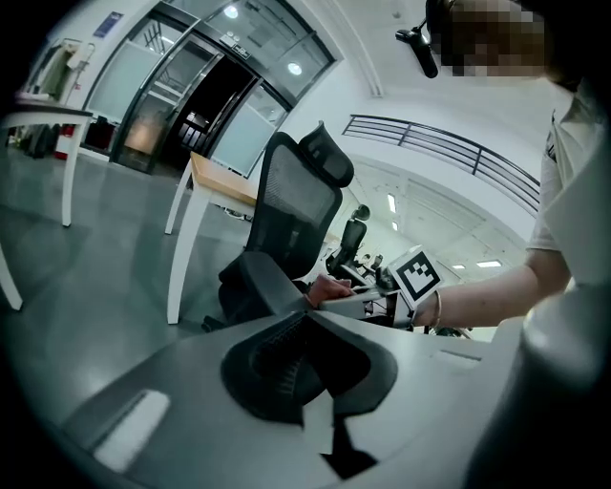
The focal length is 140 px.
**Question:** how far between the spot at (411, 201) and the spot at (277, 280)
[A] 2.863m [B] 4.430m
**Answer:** B

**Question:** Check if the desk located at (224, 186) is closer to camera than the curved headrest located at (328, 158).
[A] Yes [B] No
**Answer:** A

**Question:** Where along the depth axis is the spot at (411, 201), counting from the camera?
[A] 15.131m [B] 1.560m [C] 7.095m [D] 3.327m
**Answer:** D

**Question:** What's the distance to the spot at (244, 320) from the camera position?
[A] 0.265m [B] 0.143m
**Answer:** A

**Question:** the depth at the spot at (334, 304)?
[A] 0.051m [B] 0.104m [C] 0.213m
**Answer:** C

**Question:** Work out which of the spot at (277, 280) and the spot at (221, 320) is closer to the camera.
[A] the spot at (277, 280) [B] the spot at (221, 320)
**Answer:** A

